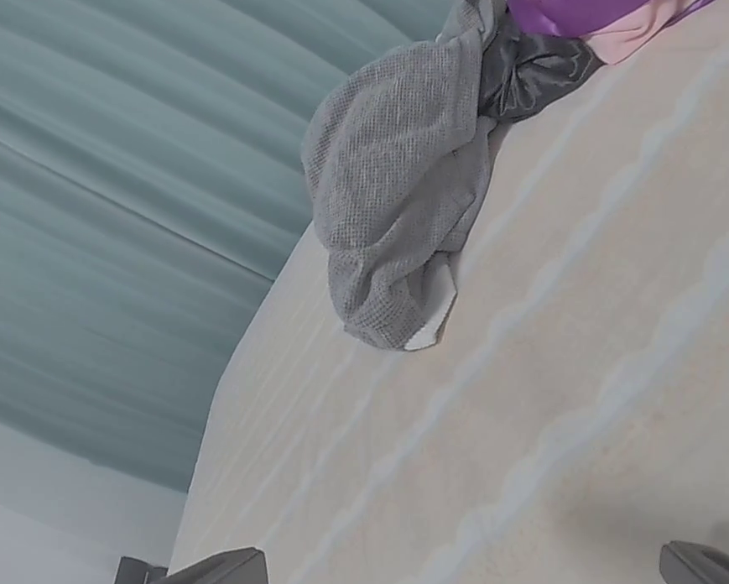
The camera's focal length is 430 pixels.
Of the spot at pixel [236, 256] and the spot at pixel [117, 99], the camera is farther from the spot at pixel [236, 256].
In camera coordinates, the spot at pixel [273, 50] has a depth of 131 cm.
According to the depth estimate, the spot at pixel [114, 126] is 139 cm from the camera.
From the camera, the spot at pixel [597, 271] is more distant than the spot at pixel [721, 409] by 7 cm.
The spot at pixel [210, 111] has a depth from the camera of 140 cm.
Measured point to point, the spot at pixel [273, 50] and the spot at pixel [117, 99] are 55 cm apart.
